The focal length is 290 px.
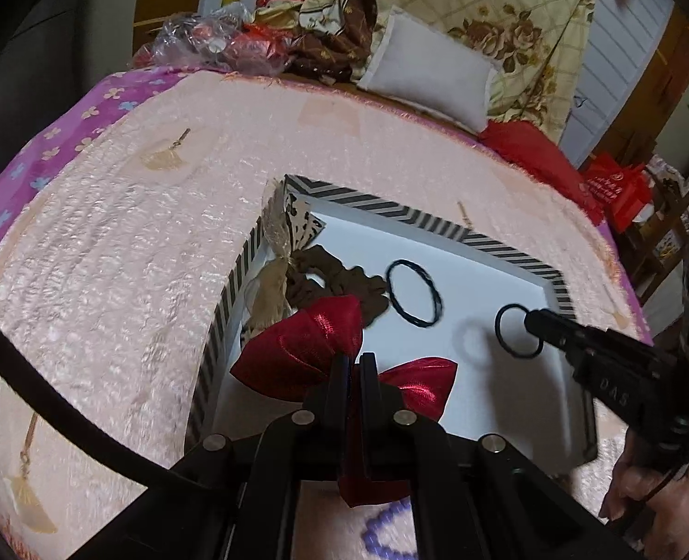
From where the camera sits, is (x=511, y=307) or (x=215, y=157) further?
(x=215, y=157)

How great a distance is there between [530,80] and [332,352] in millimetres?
1081

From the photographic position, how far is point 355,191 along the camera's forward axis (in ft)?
0.793

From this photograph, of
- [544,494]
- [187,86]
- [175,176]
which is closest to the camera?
[544,494]

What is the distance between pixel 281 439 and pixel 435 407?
86mm

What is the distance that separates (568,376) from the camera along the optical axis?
22.2 centimetres

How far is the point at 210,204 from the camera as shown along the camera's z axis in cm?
24.4

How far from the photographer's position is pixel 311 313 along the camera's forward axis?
0.441 ft

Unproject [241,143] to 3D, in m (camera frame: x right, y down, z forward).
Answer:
(-0.130, -0.171, 0.312)

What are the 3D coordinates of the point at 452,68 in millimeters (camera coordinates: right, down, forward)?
(322, -653, 650)

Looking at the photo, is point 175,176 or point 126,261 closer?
point 126,261

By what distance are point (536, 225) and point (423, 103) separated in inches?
19.84

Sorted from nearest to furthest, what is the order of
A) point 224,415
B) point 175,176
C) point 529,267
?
point 224,415 < point 175,176 < point 529,267

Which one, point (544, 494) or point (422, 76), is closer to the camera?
point (544, 494)

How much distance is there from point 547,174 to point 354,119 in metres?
0.499

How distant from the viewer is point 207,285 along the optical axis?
19.6cm

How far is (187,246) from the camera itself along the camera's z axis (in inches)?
8.32

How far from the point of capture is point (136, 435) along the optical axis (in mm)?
123

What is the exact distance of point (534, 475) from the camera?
0.151ft

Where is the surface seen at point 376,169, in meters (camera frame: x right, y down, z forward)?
(0.041, -0.143, 0.348)

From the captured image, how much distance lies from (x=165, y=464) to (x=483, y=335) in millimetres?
268

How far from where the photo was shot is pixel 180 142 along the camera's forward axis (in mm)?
290

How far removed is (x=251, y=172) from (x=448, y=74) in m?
0.744
